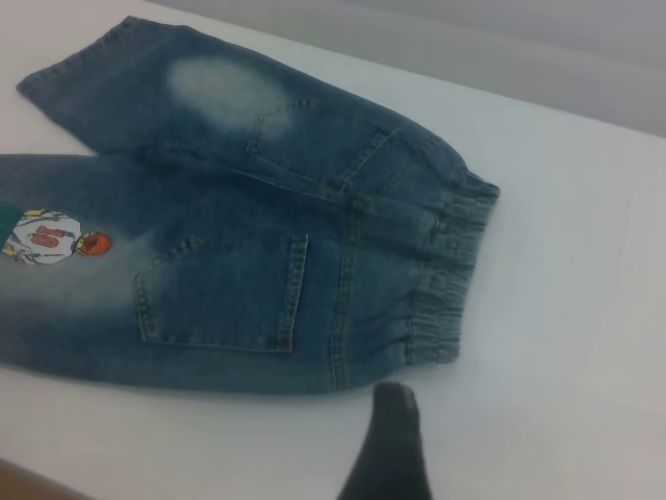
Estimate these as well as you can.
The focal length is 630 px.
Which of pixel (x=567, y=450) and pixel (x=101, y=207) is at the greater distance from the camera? pixel (x=101, y=207)
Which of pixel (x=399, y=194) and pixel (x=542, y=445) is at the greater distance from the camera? pixel (x=399, y=194)
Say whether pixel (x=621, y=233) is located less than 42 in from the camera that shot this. yes
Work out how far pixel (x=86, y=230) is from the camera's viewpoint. roughly 20.9 in
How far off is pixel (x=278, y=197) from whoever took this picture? roughly 22.0 in
